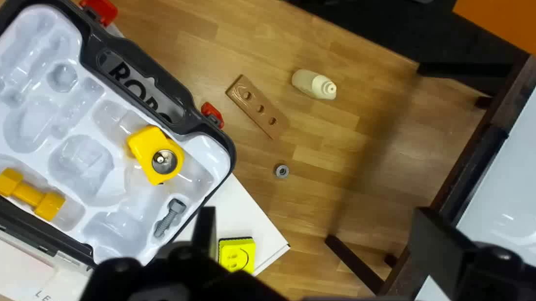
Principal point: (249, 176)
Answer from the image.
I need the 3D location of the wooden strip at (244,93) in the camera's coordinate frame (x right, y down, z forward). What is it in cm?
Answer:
-0.5, -13.3, 57.1
